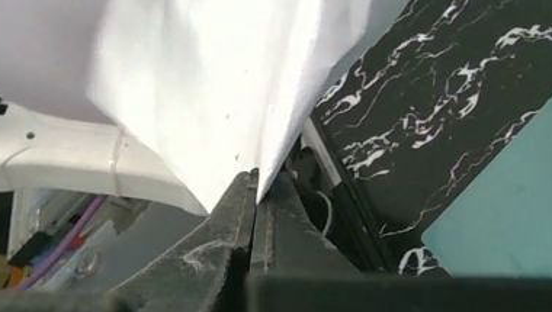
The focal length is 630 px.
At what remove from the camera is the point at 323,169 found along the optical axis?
2.213ft

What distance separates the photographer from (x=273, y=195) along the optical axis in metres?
0.125

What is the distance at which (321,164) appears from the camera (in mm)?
680

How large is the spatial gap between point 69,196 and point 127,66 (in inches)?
34.07

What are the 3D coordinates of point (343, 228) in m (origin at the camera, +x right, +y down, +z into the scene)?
(0.066, 0.069, 0.615)

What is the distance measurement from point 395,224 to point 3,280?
151.1cm

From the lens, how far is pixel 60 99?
2.726ft

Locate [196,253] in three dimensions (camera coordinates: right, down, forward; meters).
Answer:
(-0.011, 0.014, 0.094)

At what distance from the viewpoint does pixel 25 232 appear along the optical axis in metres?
1.082

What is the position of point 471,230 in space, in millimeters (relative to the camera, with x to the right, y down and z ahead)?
(160, 60, 515)

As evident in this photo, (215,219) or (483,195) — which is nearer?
(215,219)

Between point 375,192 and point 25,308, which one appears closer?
point 25,308

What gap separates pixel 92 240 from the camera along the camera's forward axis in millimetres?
969

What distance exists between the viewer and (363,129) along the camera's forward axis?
658 mm

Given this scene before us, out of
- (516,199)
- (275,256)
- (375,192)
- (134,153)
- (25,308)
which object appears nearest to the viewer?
(25,308)

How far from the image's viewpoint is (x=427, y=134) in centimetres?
59.3

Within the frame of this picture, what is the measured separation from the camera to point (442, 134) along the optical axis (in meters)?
0.581

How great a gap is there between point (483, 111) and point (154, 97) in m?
0.403

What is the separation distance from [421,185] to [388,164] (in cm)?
4.9

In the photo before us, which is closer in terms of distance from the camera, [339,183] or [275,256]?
[275,256]

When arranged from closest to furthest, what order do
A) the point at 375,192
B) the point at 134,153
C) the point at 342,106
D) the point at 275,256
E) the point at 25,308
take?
the point at 25,308, the point at 275,256, the point at 134,153, the point at 375,192, the point at 342,106

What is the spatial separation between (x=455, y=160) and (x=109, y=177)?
11.86 inches

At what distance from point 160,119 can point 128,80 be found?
28 millimetres
